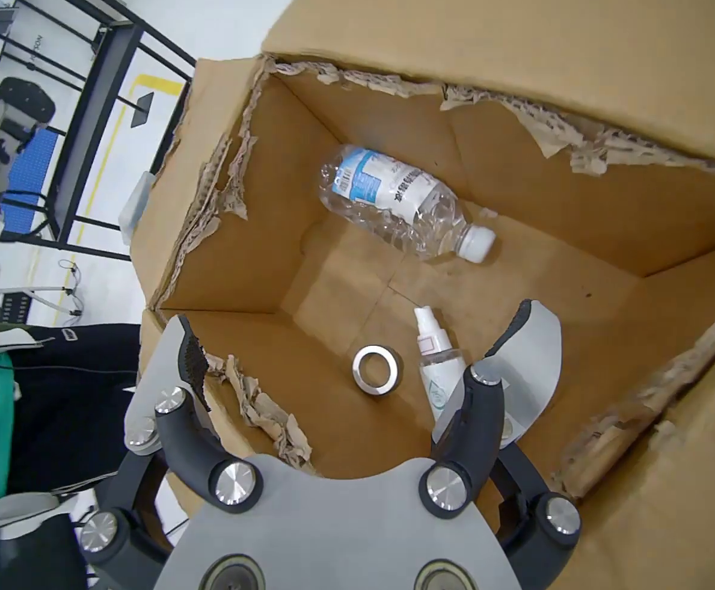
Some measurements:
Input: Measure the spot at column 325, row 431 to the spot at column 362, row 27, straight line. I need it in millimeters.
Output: 266
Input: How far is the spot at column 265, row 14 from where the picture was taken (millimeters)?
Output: 1520
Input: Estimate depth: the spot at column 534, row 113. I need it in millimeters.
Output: 122
